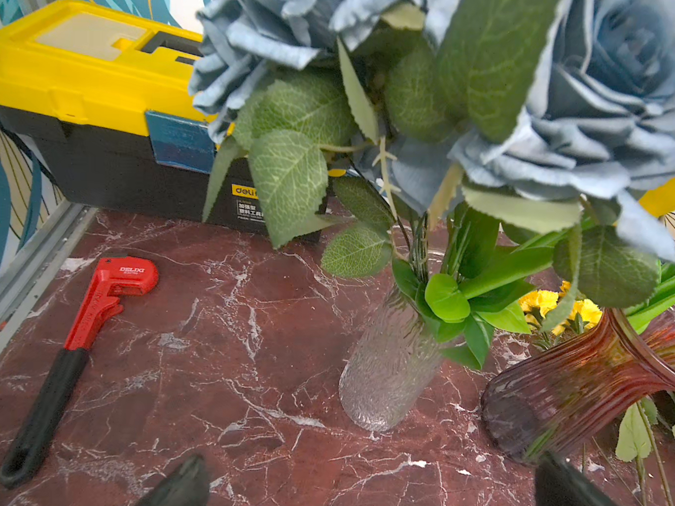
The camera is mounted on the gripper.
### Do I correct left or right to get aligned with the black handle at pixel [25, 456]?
Left

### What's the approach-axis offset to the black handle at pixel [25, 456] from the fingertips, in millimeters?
117 millimeters

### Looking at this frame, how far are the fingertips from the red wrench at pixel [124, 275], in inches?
15.6 inches

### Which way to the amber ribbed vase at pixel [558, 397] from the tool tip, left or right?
Right

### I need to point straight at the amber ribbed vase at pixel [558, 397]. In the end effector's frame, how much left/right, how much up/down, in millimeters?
183 millimeters to the right / 156 millimeters down

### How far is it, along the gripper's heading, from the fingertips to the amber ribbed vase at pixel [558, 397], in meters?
0.177 meters

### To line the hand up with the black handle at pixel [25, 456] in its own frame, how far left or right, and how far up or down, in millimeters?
282 millimeters to the left / 156 millimeters down

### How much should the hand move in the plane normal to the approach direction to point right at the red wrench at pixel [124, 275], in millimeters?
278 millimeters to the left / 78 millimeters down

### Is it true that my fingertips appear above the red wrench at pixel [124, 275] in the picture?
No

